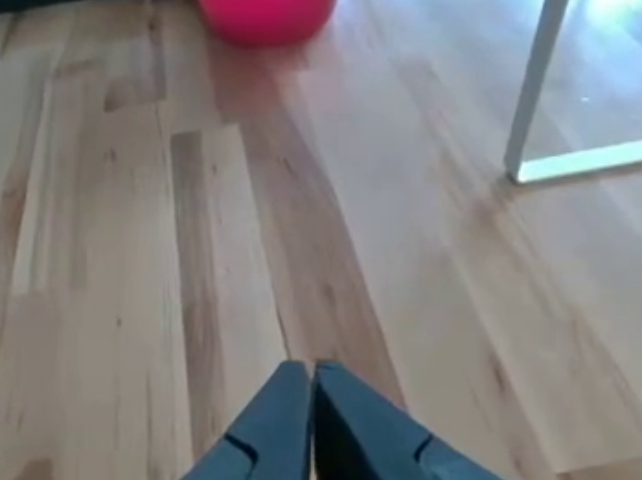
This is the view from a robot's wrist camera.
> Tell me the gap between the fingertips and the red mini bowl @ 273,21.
36.8 centimetres.
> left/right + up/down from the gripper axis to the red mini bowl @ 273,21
Left by 0.2 centimetres, up by 8.0 centimetres.
